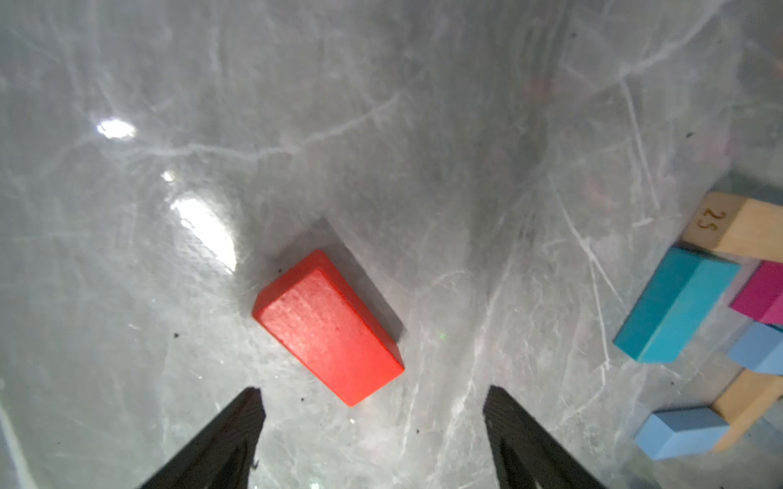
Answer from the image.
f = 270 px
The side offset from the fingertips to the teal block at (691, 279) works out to 151 millimetres right.
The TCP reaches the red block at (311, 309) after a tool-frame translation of 25 millimetres left, 25 millimetres up and 15 millimetres forward.
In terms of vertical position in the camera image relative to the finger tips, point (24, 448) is further down.
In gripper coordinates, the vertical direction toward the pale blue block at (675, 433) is down.
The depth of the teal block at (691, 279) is 133 millimetres.
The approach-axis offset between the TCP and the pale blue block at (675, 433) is 52 millimetres.
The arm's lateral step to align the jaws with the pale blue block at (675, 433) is 205 millimetres right.
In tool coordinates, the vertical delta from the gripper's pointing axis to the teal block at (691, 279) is 14 millimetres up.
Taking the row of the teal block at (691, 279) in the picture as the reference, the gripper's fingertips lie below it.
